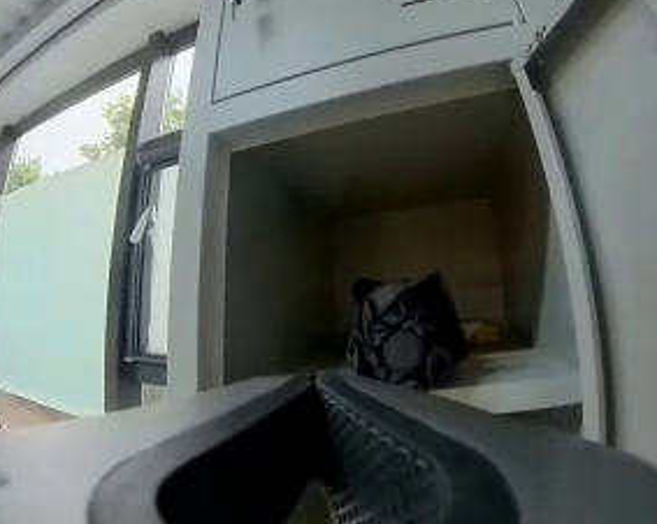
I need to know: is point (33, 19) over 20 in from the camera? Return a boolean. true
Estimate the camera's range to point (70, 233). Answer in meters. about 1.451 m
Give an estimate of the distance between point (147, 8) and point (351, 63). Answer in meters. about 1.641 m
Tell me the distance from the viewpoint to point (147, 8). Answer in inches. about 48.1 in
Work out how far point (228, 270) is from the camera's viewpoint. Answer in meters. about 0.279 m
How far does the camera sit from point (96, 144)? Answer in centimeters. about 150.5 cm
